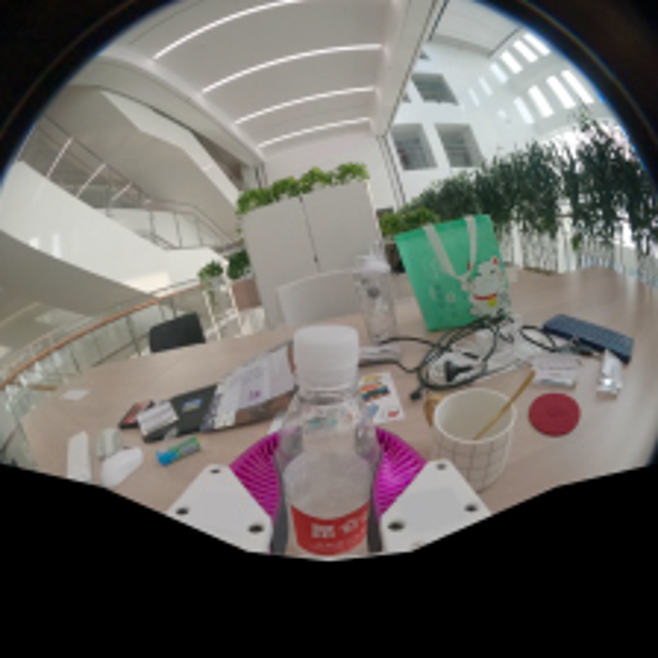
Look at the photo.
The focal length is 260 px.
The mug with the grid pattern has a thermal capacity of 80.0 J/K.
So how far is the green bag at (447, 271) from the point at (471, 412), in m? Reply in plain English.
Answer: Just about 0.4 metres.
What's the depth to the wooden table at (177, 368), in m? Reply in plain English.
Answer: Roughly 0.8 metres.
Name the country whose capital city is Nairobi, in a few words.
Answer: Kenya
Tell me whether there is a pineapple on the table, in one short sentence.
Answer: No, there is no pineapple on the table.
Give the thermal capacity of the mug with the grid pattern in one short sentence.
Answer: The thermal capacity of the mug is 80.0 J/K.
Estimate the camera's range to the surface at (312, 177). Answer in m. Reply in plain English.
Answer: About 2.7 metres from the camera.
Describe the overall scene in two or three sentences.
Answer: A gripper with magenta ribbed fingers is at a clear plastic bottle above a light wooden table in a bright, modern indoor space. The table is cluttered with items such as a mug, a green bag, black cables and papers. Behind it are white cabinets topped with greenery, a staircase and tall leafy plants.
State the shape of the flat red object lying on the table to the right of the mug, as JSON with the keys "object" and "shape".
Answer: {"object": "flat red object", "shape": "round"}
